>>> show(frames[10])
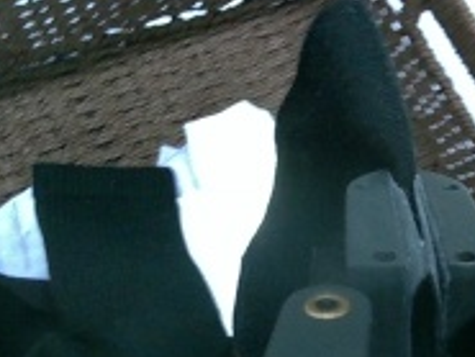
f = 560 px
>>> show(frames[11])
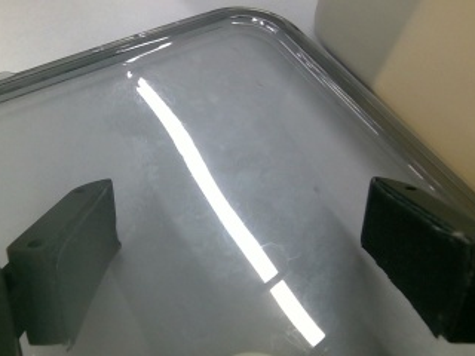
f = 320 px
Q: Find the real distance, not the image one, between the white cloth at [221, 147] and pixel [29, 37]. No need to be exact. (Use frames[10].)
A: 13 cm.
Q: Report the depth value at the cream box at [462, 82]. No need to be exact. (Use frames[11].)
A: 11 cm.
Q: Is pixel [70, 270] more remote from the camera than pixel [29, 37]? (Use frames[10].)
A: No.
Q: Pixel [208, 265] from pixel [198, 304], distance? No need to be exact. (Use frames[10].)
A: 3 cm.
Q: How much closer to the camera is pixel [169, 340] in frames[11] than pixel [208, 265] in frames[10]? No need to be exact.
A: 23 cm.
